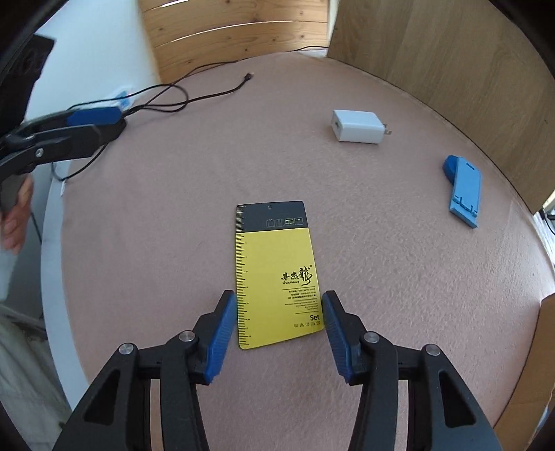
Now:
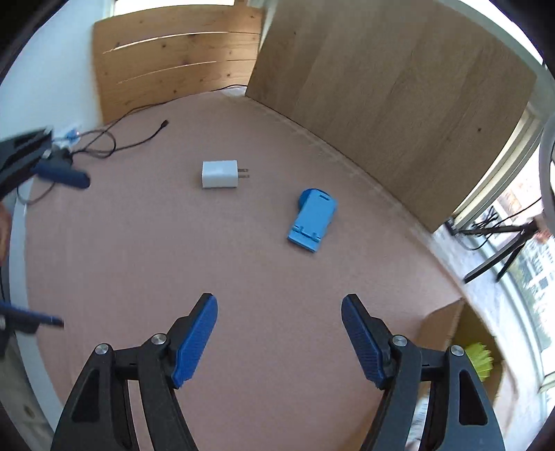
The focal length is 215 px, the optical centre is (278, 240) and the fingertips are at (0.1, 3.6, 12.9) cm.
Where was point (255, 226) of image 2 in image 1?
[415, 194]
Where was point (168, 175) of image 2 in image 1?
[276, 126]
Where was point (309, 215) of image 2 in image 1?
[463, 185]
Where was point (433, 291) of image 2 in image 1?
[543, 275]
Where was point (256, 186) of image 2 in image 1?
[397, 146]
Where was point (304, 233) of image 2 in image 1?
[463, 205]
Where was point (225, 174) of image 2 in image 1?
[368, 127]
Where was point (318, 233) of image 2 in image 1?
[475, 207]
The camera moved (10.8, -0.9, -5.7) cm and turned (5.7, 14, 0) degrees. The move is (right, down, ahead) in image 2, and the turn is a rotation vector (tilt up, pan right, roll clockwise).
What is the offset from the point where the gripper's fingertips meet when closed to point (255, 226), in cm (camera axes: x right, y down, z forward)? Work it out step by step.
Match in image 1: (415, 194)
Lens distortion: too large to triangulate
Depth: about 24.8 cm
Right of the camera = (x - centre x) * depth / focal length = (255 - 278) * 24.8 / 215 = -2.7 cm
Down from the camera = (y - centre y) * depth / focal length = (226 - 240) * 24.8 / 215 = -1.6 cm
Offset = (right, down, depth) - fingertips = (-2.7, -1.6, 24.8) - (0.1, 3.6, 12.9) = (-2.8, -5.2, 11.9) cm
Is that point where the fingertips would close? no
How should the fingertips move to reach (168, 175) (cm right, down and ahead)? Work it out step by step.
Match in image 1: (276, 126)
Lens distortion: too large to triangulate
Depth: about 27.0 cm
Right of the camera: about -15.9 cm
Down from the camera: about -9.4 cm
Offset = (right, down, depth) - fingertips = (-15.9, -9.4, 27.0) - (0.1, 3.6, 12.9) = (-16.0, -13.0, 14.1) cm
Is that point where the fingertips would close? no
